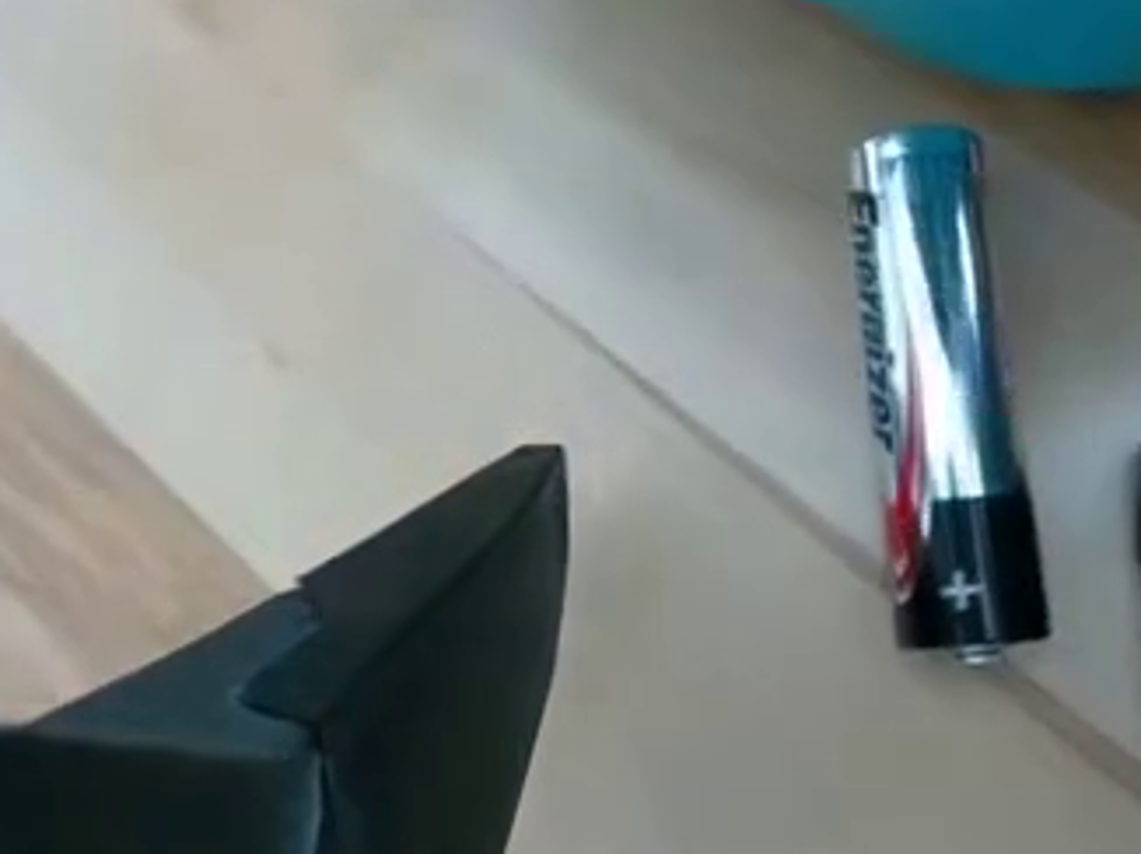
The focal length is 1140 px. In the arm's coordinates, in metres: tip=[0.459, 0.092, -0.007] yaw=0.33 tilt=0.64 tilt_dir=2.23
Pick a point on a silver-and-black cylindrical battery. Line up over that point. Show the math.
Silver-and-black cylindrical battery: at (957, 495)
Where the gripper would land: (849, 504)
Error right in the image ≈ 0.011 m
Error up in the image ≈ 0.001 m
Image right, in the arm's axes = (cos(yaw), sin(yaw)) = (cos(0.33), sin(0.33)) = (0.946, 0.324)
Image up, in the arm's axes = (-sin(yaw), cos(yaw)) = (-0.324, 0.946)
Move = error right × image right + error up × image up = 0.011 × (0.946, 0.324) + 0.001 × (-0.324, 0.946) = (0.010, 0.005) m
Goal = tip + move = (0.459, 0.092) + (0.010, 0.005) = (0.469, 0.097) m
Distance to move = √(0.010² + 0.005²) = 0.011 m
Lined up before moving (within 0.02 m)? 0.011 < 0.02, so yes
